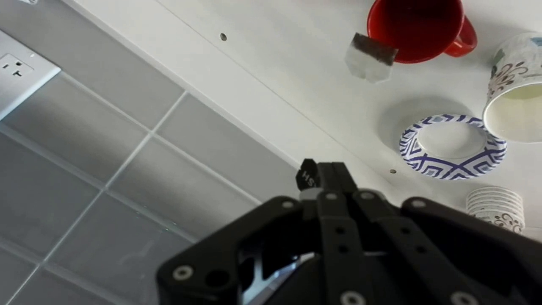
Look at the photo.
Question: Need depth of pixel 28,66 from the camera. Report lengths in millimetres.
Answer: 410 millimetres

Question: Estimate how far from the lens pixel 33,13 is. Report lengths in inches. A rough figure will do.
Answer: 17 inches

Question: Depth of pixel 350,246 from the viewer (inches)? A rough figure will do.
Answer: 4 inches

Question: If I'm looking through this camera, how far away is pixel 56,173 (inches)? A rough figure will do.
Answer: 15 inches

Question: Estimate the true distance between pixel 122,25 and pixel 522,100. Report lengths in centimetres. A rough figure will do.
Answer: 57 centimetres

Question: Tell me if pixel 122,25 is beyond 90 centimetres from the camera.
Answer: no

